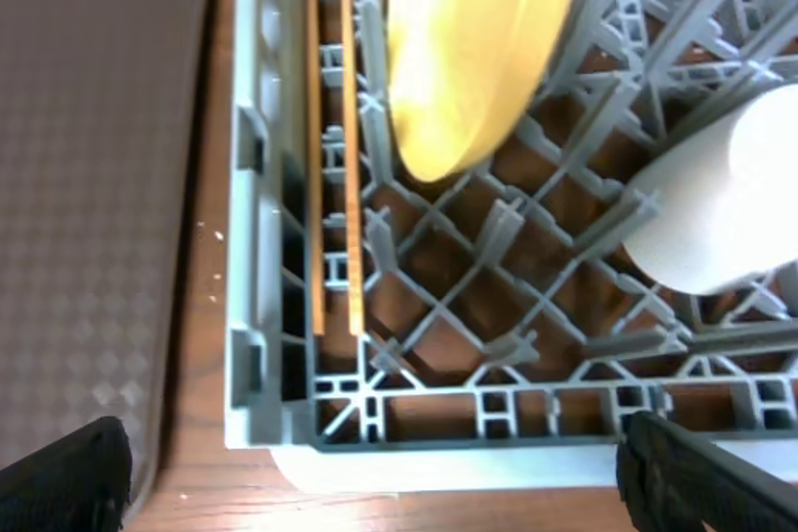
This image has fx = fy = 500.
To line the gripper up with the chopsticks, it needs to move 1 centimeter left.
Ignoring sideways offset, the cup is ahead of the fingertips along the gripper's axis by 11 centimeters.
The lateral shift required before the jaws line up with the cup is 14 centimeters right.
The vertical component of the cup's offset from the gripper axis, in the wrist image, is 2 centimeters up.
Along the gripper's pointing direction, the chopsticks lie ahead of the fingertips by 20 centimeters.
